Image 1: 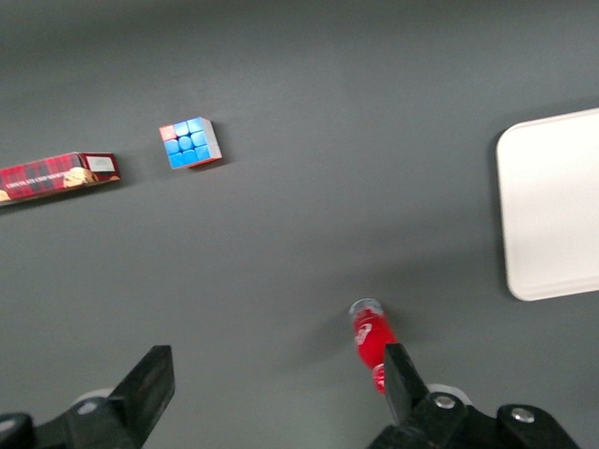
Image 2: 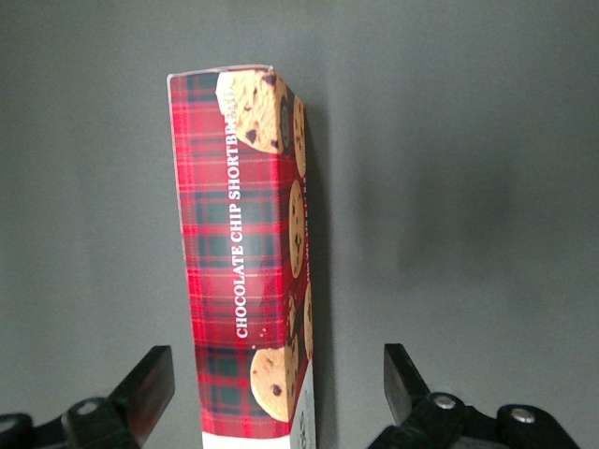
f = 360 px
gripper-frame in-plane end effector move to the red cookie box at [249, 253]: Left 0.8 cm, then up 4.7 cm
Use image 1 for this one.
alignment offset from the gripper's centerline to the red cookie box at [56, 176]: Left 29.8 cm, then up 7.0 cm
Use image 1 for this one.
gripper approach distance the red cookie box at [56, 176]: 31.2 cm
